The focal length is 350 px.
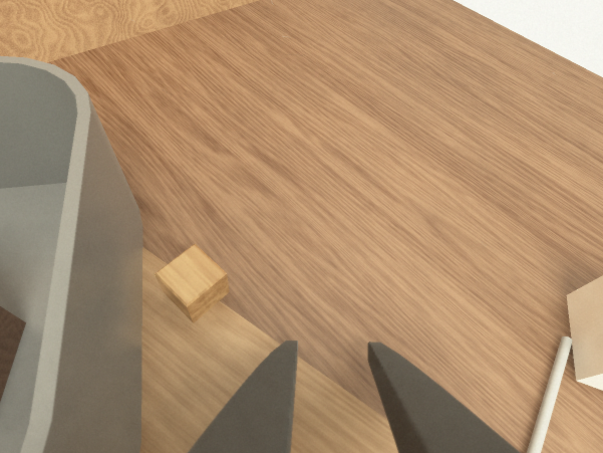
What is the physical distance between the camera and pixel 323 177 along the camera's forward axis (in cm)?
21.2

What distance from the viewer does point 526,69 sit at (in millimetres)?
313

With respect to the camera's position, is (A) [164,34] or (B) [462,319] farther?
(A) [164,34]

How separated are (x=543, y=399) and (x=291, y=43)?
11.35 inches

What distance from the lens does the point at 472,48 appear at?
32.3cm

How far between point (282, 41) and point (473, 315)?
25.0 cm

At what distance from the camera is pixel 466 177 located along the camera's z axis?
22.6 cm

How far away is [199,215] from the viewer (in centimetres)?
18.6

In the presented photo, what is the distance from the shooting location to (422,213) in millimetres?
205

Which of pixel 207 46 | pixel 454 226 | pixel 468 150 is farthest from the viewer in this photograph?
pixel 207 46

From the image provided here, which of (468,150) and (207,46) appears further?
(207,46)

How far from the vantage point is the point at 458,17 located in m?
0.356

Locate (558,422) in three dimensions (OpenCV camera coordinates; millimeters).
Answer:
(109, 83, 148)

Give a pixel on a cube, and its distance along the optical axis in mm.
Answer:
(193, 282), 143 mm

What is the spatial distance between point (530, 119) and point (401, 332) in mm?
215

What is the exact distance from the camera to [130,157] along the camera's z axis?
0.203m

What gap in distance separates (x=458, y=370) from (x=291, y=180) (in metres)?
0.129

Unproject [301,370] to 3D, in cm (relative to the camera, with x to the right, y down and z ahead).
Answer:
(0.0, 6.0, 14.8)
